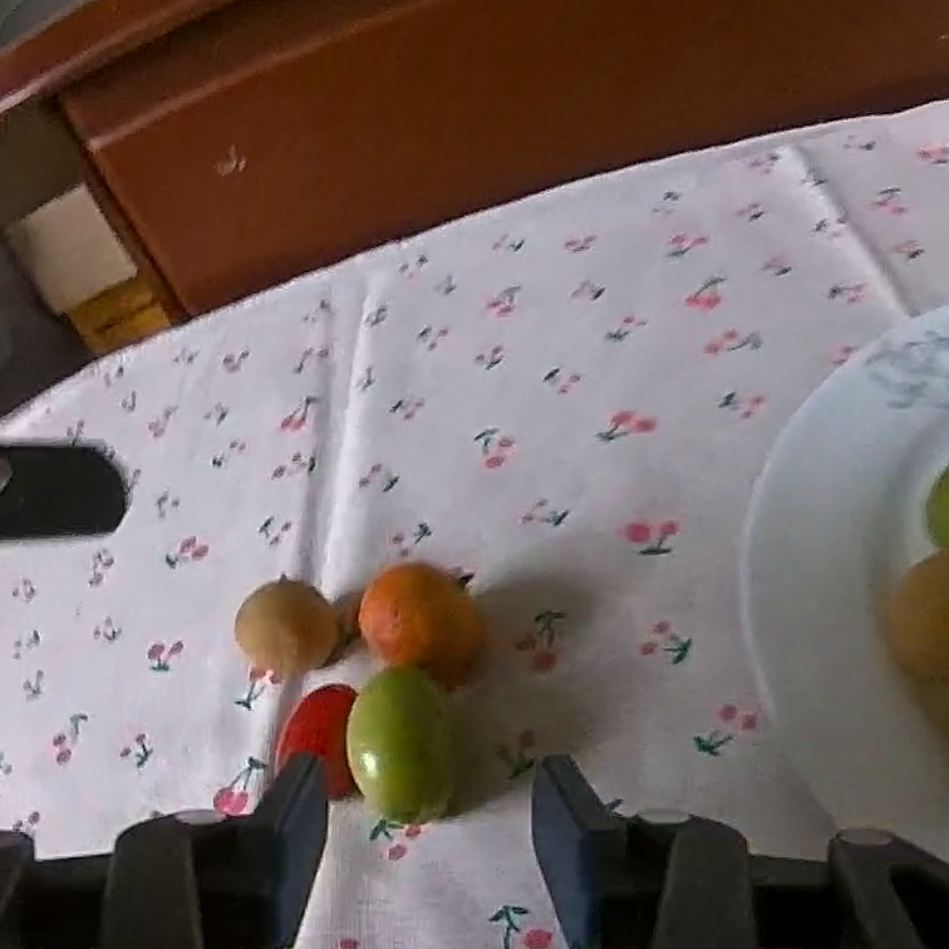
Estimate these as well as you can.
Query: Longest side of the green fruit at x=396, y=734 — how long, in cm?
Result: Best guess, 3.6 cm.
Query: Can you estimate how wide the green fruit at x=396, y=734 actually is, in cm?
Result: Close to 2.4 cm.
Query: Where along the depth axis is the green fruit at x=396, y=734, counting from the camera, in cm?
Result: 20.5 cm, roughly.
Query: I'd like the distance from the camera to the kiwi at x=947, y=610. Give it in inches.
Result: I'd say 6.5 in.
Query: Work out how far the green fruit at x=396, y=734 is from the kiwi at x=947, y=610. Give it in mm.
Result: Roughly 121 mm in a straight line.
